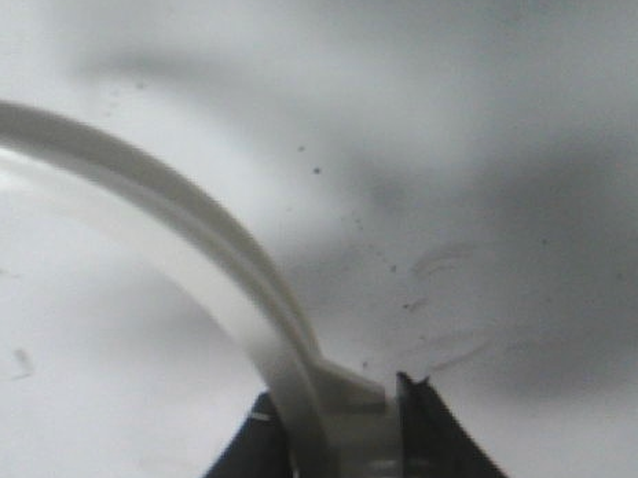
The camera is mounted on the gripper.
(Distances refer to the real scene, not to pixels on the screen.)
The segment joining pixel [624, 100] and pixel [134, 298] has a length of 0.118 m.
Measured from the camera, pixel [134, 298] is 0.159 m away.
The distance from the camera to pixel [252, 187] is 0.150 m.
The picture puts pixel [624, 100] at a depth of 0.146 m.
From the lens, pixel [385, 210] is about 0.153 m away.
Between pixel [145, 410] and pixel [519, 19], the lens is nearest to pixel [519, 19].
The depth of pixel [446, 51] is 0.142 m.
